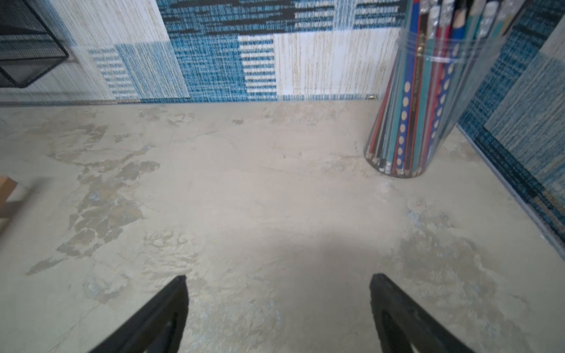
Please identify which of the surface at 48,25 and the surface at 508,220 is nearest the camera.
Looks like the surface at 508,220.
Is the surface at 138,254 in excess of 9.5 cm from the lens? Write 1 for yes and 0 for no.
1
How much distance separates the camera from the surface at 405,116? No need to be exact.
The depth is 21 cm.
